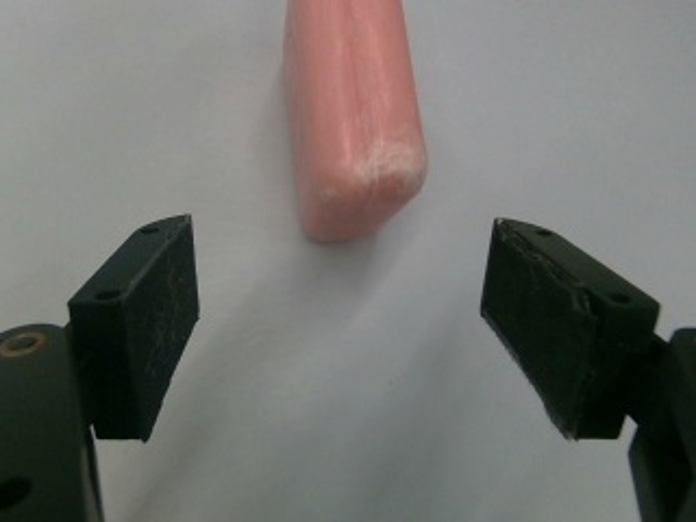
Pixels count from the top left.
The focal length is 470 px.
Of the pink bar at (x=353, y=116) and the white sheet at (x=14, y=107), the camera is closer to the pink bar.
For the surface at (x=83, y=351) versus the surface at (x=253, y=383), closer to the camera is the surface at (x=83, y=351).
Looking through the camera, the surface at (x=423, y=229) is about 17.2 centimetres away.
